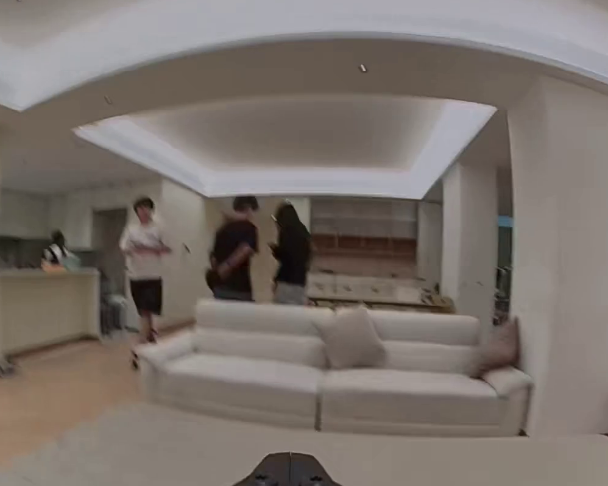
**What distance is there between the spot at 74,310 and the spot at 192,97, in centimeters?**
Straight line: 312.9 centimeters.

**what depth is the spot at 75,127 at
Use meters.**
It's roughly 2.875 meters from the lens.

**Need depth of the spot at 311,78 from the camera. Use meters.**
2.312 meters, roughly.

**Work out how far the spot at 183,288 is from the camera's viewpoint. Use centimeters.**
It's roughly 567.5 centimeters from the lens.

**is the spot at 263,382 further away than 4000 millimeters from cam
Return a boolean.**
false

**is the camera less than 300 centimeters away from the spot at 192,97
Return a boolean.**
true

